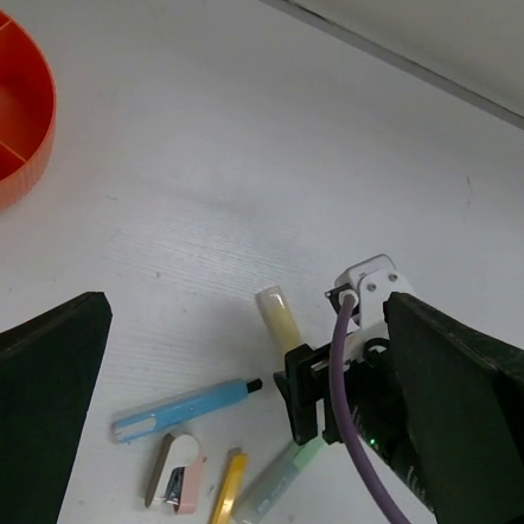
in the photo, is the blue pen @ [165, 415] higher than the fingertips No.
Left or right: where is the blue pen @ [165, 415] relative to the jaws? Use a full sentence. In this image, the blue pen @ [165, 415] sits on the gripper's left.
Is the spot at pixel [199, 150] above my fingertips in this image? Yes.
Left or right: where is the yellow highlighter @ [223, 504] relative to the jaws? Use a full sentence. In this image, the yellow highlighter @ [223, 504] sits on the gripper's left.
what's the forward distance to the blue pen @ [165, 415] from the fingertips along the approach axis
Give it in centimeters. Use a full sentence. Moving straight along its axis, the tool tip reaches the level of the blue pen @ [165, 415] after 6.2 cm.
